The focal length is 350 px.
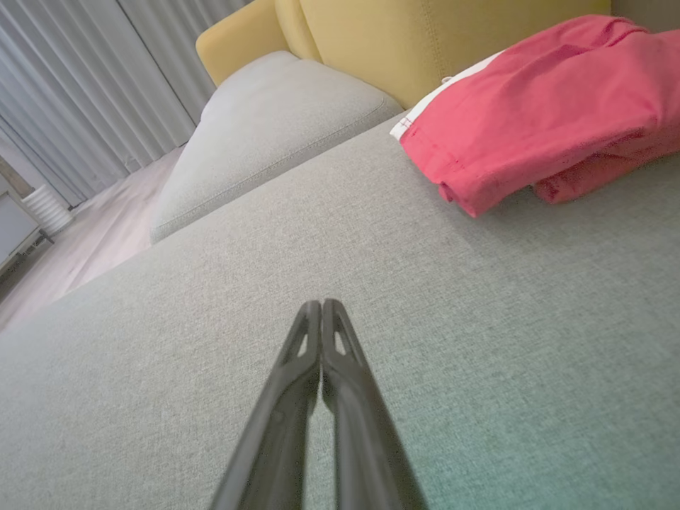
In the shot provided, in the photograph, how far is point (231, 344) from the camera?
0.712 feet

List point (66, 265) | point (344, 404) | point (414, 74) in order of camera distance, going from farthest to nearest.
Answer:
point (66, 265) → point (414, 74) → point (344, 404)

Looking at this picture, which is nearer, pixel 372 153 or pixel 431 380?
pixel 431 380

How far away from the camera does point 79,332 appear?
31.5 centimetres

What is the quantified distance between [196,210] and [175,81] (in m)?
3.354

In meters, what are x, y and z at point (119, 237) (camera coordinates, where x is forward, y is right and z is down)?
(1.992, -1.305, -0.105)

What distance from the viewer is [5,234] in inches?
91.38

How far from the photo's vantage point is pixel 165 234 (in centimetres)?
66.4

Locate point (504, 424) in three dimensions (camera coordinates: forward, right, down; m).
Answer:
(0.138, 0.066, 0.068)

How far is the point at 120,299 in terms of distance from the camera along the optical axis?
0.332 m

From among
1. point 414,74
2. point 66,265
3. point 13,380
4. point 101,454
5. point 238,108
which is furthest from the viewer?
point 66,265

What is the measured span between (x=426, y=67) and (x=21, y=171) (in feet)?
13.123

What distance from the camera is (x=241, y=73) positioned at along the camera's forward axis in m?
2.213

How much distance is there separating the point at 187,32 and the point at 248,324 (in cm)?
381.1

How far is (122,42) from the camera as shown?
3051mm

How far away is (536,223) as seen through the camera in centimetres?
20.4

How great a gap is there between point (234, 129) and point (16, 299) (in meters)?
2.183

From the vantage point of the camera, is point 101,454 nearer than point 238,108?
Yes

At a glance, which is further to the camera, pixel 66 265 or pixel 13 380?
pixel 66 265

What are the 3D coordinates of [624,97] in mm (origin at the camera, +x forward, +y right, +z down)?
(184, 142, -78)

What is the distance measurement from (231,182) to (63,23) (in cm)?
357.9

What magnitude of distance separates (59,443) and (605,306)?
32.9 cm

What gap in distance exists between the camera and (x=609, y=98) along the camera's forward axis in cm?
19.0
